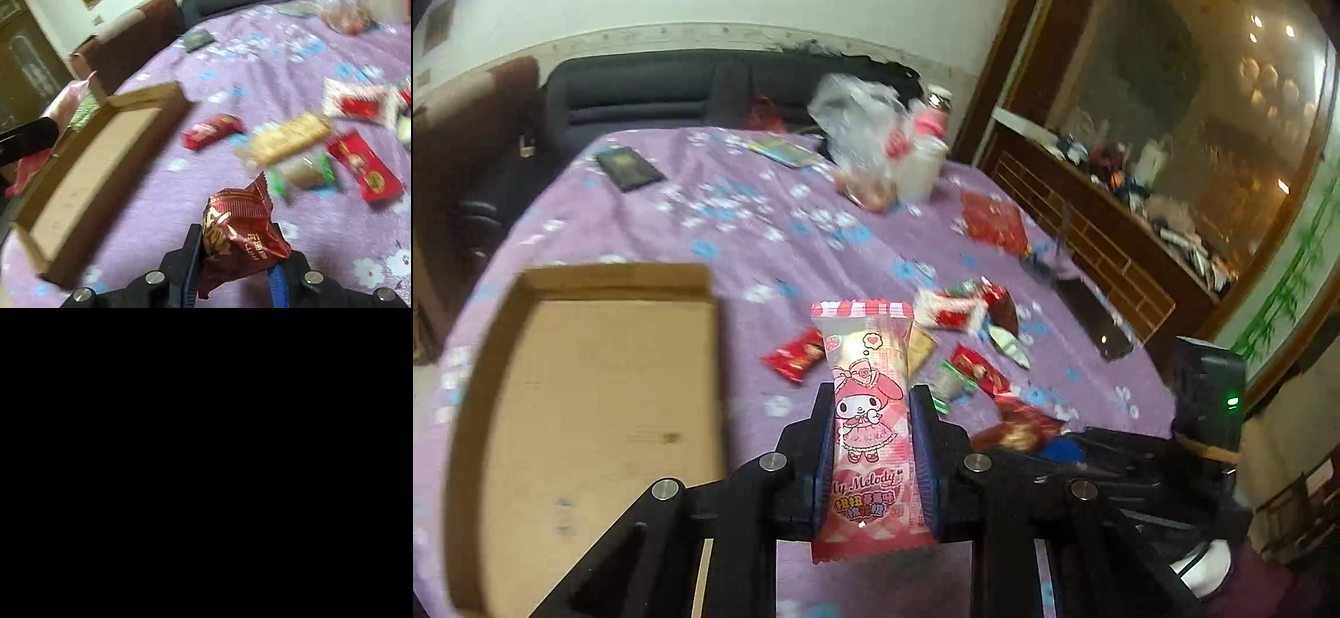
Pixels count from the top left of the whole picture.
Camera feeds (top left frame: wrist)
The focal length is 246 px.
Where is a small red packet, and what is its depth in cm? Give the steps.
Pixel: (212, 130)
Endpoints: (182, 143), (240, 119)
Span in the image = √((240 − 182)² + (143 − 119)²) = 63 px
Actual span ≈ 6.8 cm
Distance from the camera = focal length × actual span / span in the image = 246 × 6.8 / 63 = 26.6 cm
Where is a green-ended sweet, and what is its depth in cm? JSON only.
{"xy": [306, 171], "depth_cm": 17.9}
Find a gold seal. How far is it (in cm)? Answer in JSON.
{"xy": [375, 180], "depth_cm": 15.0}
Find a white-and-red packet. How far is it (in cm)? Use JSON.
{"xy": [361, 102], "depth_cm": 19.3}
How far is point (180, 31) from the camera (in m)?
1.626
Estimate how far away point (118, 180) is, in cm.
25.8
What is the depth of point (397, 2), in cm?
27.6
